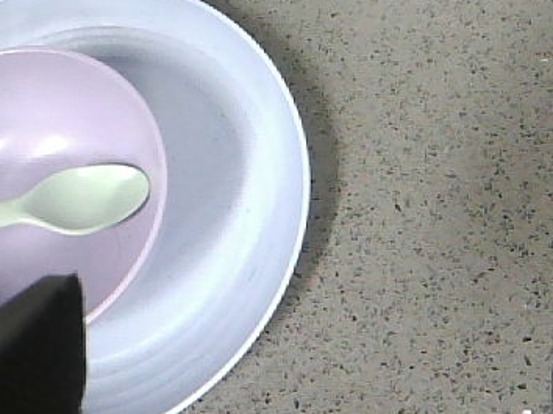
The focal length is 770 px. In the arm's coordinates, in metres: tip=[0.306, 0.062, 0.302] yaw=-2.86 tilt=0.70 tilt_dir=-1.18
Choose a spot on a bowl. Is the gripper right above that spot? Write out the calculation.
Bowl: pixel (13, 117)
Spot straight below the gripper: (368, 376)
Error right in the picture ≈ -0.174 m
Error up in the picture ≈ 0.121 m
Picture right, in the arm's axes = (cos(yaw), sin(yaw)) = (cos(-2.86), sin(-2.86)) = (-0.961, -0.278)
Picture up, in the arm's axes = (-sin(yaw), cos(yaw)) = (0.278, -0.961)
Move = error right × picture right + error up × picture up = -0.174 × (-0.961, -0.278) + 0.121 × (0.278, -0.961) = (0.201, -0.068) m
Target = tip + move = (0.306, 0.062) + (0.201, -0.068) = (0.507, -0.006) m
Length of the move = √(0.201² + (-0.068)²) = 0.212 m
Lined up (within 0.02 m)? 0.212 ≥ 0.02, so no
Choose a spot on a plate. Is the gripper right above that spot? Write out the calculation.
Plate: pixel (205, 294)
Spot straight below the gripper: (368, 376)
Error right in the picture ≈ -0.072 m
Error up in the picture ≈ 0.034 m
Picture right, in the arm's axes = (cos(yaw), sin(yaw)) = (cos(-2.86), sin(-2.86)) = (-0.961, -0.278)
Picture up, in the arm's axes = (-sin(yaw), cos(yaw)) = (0.278, -0.961)
Move = error right × picture right + error up × picture up = -0.072 × (-0.961, -0.278) + 0.034 × (0.278, -0.961) = (0.079, -0.013) m
Target = tip + move = (0.306, 0.062) + (0.079, -0.013) = (0.385, 0.049) m
Length of the move = √(0.079² + (-0.013)²) = 0.080 m
Lined up (within 0.02 m)? 0.080 ≥ 0.02, so no
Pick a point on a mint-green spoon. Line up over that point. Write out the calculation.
Mint-green spoon: pixel (83, 200)
Spot straight below the gripper: (368, 376)
Error right in the picture ≈ -0.132 m
Error up in the picture ≈ 0.078 m
Picture right, in the arm's axes = (cos(yaw), sin(yaw)) = (cos(-2.86), sin(-2.86)) = (-0.961, -0.278)
Picture up, in the arm's axes = (-sin(yaw), cos(yaw)) = (0.278, -0.961)
Move = error right × picture right + error up × picture up = -0.132 × (-0.961, -0.278) + 0.078 × (0.278, -0.961) = (0.149, -0.038) m
Target = tip + move = (0.306, 0.062) + (0.149, -0.038) = (0.455, 0.024) m
Length of the move = √(0.149² + (-0.038)²) = 0.154 m
Lined up before moving (within 0.02 m)? 0.154 ≥ 0.02, so no
